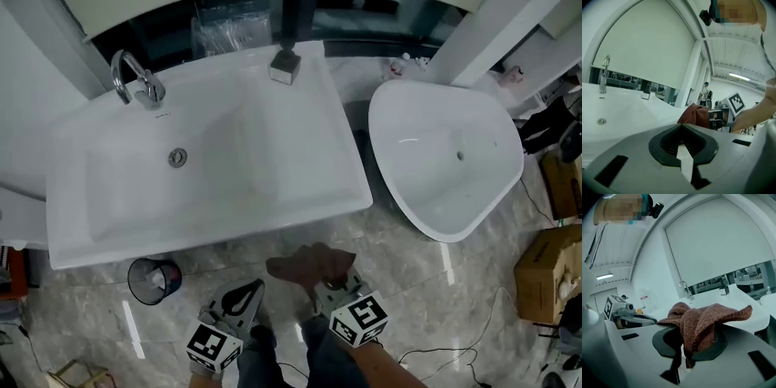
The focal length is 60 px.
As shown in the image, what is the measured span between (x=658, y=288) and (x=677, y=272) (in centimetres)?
50.0

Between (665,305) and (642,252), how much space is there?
1763 millimetres

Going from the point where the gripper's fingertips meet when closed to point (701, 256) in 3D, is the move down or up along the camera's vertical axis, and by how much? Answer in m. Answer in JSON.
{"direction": "up", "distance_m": 0.539}

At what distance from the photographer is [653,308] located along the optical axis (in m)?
1.431

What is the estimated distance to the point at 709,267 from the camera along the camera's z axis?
0.656 metres

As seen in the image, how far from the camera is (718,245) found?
19.59 inches

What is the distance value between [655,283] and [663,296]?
0.351 metres

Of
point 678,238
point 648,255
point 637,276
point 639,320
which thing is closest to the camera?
point 639,320

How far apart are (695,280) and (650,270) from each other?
1088 mm

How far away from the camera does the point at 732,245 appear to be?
0.392m

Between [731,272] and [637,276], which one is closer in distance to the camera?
[731,272]

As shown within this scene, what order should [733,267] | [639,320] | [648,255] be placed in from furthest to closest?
[648,255] > [733,267] > [639,320]

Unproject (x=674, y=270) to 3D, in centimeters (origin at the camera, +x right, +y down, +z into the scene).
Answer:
(-8.6, -34.3, 94.7)

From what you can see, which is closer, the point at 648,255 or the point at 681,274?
the point at 681,274

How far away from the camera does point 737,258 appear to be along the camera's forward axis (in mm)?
402

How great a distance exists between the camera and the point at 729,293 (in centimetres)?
37.0

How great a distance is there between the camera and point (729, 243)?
400mm

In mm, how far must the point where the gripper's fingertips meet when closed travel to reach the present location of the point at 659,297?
1229

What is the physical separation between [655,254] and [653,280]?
0.562 meters

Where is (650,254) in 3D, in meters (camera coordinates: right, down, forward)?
(-0.721, -0.873, 1.204)

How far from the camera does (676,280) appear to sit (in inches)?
36.83

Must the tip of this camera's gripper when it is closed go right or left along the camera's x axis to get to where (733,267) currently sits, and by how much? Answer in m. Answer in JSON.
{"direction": "right", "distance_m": 0.628}

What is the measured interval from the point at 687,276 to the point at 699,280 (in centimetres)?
20.3

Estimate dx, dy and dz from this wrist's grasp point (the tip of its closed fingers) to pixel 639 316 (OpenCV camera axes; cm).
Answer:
(-16.5, 4.4, 8.4)

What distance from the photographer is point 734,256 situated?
414 mm

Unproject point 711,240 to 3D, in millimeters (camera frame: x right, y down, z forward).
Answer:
(411, -690, 534)

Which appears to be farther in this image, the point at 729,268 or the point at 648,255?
the point at 648,255
